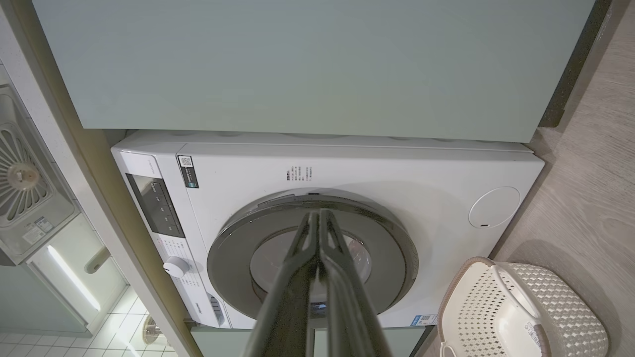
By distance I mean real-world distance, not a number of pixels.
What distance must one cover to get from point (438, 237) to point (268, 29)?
0.530 meters

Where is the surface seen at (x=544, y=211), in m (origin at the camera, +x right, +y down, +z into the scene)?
(0.473, 0.064, 0.481)

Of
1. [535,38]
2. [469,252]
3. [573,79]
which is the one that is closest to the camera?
[535,38]

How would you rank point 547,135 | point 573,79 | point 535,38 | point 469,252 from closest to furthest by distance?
point 535,38, point 573,79, point 547,135, point 469,252

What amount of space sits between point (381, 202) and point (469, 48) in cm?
28.9

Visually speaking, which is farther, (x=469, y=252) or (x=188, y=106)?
(x=469, y=252)

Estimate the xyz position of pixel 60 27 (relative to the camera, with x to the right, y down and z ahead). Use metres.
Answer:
(-0.366, -0.220, 0.315)

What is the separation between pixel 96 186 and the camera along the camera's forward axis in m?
0.440

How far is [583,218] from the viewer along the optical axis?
0.407 metres

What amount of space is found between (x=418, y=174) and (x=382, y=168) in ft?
0.239

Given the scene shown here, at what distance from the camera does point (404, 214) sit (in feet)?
1.641

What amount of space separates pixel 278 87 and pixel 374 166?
21.3 cm

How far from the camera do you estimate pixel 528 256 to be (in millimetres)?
514

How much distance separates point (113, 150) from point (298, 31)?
403 mm

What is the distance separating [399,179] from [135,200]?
1.780 feet

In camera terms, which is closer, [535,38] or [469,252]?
[535,38]

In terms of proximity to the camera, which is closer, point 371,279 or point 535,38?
point 535,38

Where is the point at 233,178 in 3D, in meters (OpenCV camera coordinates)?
(-0.151, -0.004, 0.441)

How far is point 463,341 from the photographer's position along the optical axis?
571mm

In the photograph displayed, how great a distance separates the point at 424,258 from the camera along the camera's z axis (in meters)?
0.581

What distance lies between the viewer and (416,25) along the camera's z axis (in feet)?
1.071

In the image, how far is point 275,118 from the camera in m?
0.387

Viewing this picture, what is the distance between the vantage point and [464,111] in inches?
15.51
